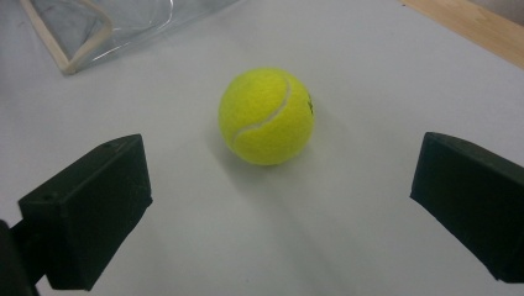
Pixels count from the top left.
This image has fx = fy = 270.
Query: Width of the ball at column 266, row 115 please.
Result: Approximately 0.063 metres.
